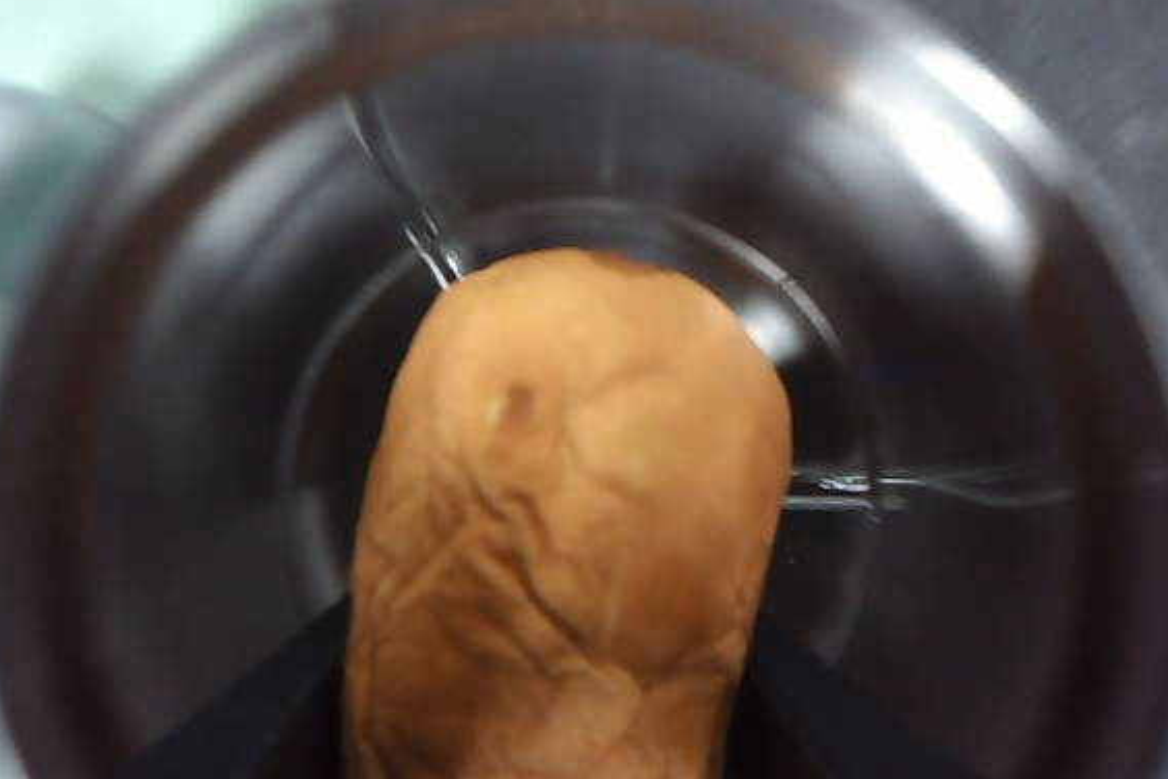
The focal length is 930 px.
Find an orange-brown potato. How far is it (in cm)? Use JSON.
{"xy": [564, 564], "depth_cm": 8.4}
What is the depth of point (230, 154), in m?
0.144
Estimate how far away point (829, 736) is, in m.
0.083
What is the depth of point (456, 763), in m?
0.086
